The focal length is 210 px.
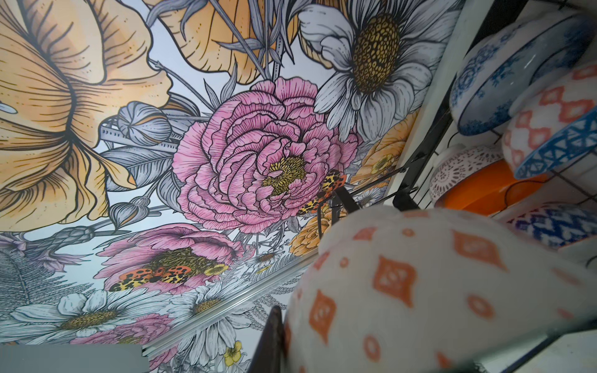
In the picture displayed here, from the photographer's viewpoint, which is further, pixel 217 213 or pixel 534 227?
pixel 217 213

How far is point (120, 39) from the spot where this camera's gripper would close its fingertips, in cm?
24.4

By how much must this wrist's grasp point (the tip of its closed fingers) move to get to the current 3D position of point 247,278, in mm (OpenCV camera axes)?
(-154, 209, 623)

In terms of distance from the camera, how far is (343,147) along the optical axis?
1.383 ft

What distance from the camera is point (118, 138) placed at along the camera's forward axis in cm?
23.4

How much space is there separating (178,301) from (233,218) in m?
0.363

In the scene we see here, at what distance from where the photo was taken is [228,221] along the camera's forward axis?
43.6 centimetres

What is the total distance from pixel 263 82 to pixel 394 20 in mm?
186

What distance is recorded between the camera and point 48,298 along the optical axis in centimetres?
37.4

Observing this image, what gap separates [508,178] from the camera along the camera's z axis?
250 mm

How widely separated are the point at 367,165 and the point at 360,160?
39 millimetres

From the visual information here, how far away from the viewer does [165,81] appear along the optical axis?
21.3 centimetres

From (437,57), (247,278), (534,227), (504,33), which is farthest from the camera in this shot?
(247,278)

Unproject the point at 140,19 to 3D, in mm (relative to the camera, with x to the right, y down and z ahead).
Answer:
(-126, -140, 175)

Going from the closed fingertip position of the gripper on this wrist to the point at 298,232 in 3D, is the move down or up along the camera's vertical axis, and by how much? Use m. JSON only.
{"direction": "down", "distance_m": 0.048}

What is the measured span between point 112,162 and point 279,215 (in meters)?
0.327

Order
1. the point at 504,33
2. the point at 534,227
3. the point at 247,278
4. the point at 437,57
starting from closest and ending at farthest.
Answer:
the point at 504,33, the point at 534,227, the point at 437,57, the point at 247,278

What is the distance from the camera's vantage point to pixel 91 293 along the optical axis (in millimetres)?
415

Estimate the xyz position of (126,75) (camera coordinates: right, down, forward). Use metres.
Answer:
(-0.157, -0.108, 0.197)

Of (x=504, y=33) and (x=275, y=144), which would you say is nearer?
(x=504, y=33)

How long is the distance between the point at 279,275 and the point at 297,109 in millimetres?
623

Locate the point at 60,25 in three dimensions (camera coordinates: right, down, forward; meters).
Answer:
(-0.176, -0.123, 0.160)

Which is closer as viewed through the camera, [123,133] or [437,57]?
[123,133]

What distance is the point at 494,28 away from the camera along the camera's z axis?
0.721 feet

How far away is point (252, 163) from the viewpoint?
1.142 ft

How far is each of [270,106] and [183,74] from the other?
0.349 ft

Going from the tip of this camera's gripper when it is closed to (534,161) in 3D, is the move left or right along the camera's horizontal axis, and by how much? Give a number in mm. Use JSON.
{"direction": "right", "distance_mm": 216}
